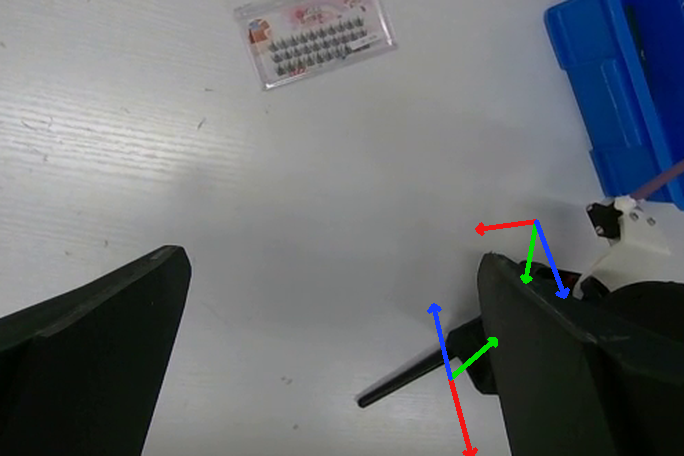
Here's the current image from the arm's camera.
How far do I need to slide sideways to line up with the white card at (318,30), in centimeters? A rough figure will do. It comes to 2cm left.
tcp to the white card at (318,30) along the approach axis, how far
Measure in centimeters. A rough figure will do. It's 29cm.
